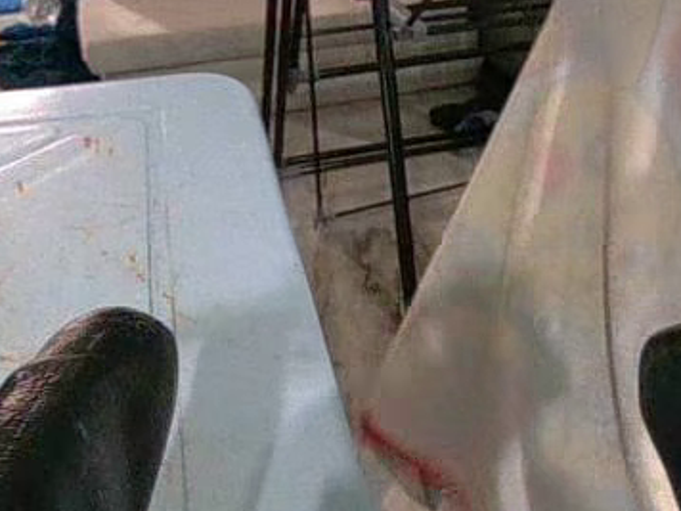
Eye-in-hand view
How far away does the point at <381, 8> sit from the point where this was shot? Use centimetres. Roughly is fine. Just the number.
83
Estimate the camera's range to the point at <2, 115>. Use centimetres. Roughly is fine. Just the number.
29
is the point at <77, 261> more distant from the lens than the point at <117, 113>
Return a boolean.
false
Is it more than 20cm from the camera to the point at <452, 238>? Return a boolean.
true
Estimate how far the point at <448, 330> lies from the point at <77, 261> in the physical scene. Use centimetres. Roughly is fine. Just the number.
33
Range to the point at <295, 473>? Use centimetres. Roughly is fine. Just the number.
15
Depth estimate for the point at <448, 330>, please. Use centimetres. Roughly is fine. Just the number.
51
